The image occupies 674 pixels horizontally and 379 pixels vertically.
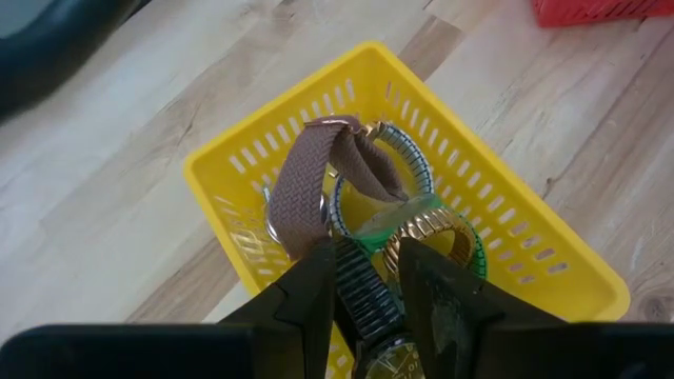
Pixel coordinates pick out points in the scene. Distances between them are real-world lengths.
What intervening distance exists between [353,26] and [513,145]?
5.45 inches

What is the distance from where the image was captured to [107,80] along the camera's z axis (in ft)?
0.84

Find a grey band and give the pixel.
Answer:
(362, 305)

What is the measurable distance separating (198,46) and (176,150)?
0.285 ft

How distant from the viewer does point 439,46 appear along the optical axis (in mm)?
231

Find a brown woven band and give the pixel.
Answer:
(311, 180)

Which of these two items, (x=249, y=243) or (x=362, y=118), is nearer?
(x=249, y=243)

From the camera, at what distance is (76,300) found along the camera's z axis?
0.20 m

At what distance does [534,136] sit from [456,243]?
107mm

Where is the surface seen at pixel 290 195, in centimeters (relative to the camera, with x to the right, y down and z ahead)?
(-1.9, 0.1, 13.5)

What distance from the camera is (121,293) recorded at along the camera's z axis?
0.20m

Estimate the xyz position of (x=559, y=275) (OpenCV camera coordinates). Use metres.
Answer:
(0.089, 0.033, 0.137)

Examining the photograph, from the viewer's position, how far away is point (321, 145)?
0.428ft

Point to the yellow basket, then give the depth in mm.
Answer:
(253, 158), 177 mm

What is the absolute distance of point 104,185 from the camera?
225 millimetres

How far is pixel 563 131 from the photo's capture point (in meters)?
0.20

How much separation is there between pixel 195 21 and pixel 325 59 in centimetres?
11.5

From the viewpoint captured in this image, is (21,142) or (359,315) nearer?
(359,315)

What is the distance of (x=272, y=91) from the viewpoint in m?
0.23
